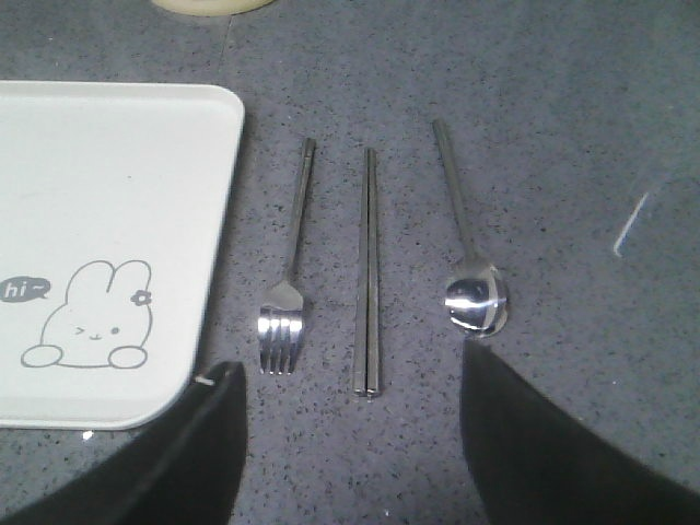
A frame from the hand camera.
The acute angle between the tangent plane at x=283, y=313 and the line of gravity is 84 deg.
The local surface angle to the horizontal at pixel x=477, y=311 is 4 deg.
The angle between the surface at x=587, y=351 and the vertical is 90 deg.
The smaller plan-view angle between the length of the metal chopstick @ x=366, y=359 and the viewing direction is 1 deg.
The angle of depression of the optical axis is 55 deg.
